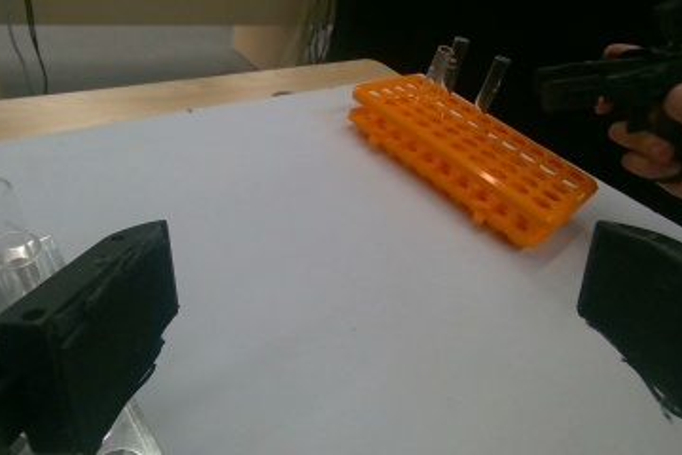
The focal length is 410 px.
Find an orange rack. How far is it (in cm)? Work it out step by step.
Pixel: (521, 190)
Endpoints: (353, 91), (567, 219)
Size in the image = √((567 - 353)² + (219 - 91)²) = 249 px
True size ≈ 24.1 cm
Depth = focal length · true size / size in the image = 410 · 24.1 / 249 = 39.7 cm
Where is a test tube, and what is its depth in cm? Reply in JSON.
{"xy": [502, 61], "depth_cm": 39.4}
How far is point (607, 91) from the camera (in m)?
0.326
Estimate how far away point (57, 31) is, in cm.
190.0
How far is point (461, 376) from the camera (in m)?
0.262
